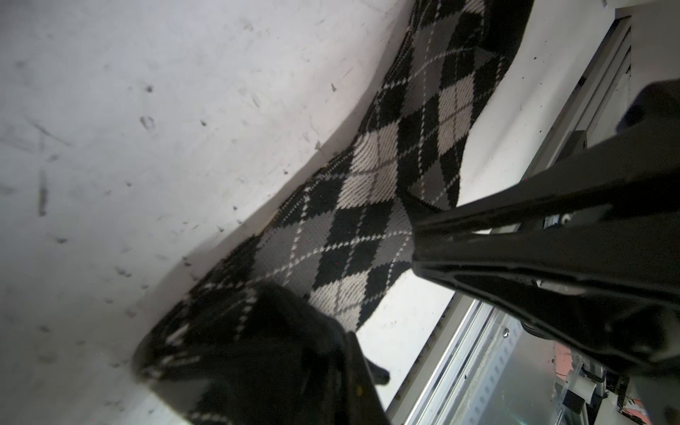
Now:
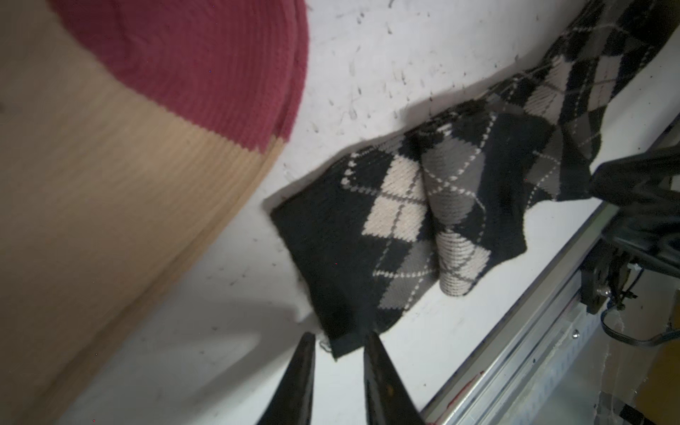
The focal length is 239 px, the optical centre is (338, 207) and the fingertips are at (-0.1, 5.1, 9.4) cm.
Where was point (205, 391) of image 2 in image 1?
out of view
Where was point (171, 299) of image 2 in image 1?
out of view
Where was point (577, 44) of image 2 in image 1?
[394, 102]
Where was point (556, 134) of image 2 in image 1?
[397, 208]
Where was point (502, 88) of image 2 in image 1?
[291, 207]
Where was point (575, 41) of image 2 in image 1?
[389, 101]
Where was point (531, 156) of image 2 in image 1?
[371, 243]
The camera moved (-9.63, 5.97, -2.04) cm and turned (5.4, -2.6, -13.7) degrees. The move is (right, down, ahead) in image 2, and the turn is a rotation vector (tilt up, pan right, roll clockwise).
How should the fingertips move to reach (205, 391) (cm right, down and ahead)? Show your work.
Match in image 1: out of view, so can't triangulate
Estimated depth ≈ 8.8 cm
Right of the camera ≈ -4.9 cm
Down from the camera ≈ 6.3 cm
From the fingertips = (right, down, depth) - fingertips = (-4.9, 6.3, 8.8) - (-0.1, 5.1, 9.4) = (-4.8, 1.2, -0.6) cm
Between the fingers? maybe
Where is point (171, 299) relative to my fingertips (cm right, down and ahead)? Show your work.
Match in image 1: out of view, so can't triangulate
Estimated depth ≈ 7.6 cm
Right of the camera ≈ -5.4 cm
Down from the camera ≈ 2.7 cm
From the fingertips = (right, down, depth) - fingertips = (-5.4, 2.7, 7.6) - (-0.1, 5.1, 9.4) = (-5.3, -2.4, -1.8) cm
Between the fingers? no
